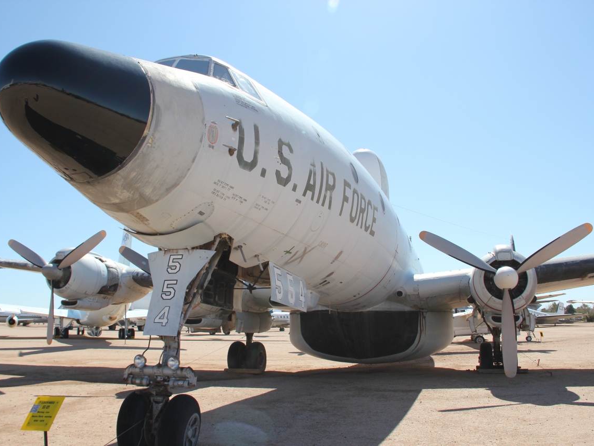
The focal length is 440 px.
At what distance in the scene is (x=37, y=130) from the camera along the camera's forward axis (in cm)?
410

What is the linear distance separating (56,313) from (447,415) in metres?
33.8

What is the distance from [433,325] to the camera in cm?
1193

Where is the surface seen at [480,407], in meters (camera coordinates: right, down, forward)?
(3.00, 3.02, 7.27)

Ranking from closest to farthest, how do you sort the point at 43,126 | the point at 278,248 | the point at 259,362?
the point at 43,126
the point at 278,248
the point at 259,362

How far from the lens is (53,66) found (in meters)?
3.97

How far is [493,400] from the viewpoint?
7791mm

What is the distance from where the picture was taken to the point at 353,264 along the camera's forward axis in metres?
8.04

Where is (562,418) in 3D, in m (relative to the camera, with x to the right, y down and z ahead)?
(3.77, 2.77, 6.33)

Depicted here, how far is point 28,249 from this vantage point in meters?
12.6

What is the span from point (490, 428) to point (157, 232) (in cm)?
501

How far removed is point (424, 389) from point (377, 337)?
223 centimetres

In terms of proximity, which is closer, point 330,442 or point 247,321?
point 330,442

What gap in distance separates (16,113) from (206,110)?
73.6 inches

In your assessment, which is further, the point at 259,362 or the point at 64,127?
the point at 259,362

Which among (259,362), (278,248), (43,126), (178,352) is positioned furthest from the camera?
(259,362)

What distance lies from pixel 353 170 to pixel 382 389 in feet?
15.7

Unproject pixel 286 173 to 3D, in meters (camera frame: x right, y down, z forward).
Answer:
(-0.14, -0.66, 5.81)

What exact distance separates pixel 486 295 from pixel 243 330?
7.08 metres

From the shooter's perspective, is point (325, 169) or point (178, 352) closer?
point (178, 352)

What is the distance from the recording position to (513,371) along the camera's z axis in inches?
316

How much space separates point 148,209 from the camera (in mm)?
4909

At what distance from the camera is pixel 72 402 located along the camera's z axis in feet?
25.6
